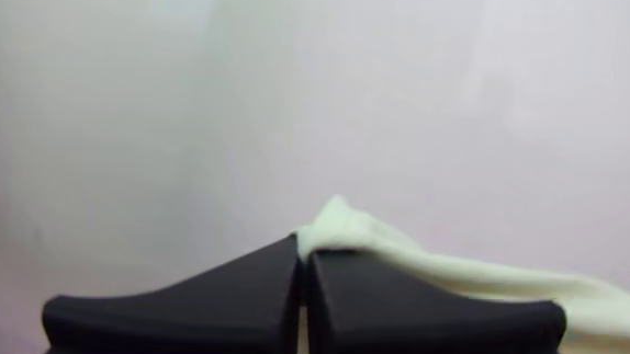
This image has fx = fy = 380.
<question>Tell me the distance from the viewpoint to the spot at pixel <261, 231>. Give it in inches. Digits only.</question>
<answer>21.5</answer>
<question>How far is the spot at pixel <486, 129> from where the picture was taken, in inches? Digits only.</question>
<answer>20.2</answer>
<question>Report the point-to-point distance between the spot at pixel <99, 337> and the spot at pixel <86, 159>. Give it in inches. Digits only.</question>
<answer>22.7</answer>
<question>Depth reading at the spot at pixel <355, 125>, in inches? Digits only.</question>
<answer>20.0</answer>
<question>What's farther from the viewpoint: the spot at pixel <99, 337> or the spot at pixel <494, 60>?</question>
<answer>spot at pixel <494, 60></answer>
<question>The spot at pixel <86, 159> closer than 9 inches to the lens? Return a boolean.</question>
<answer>False</answer>
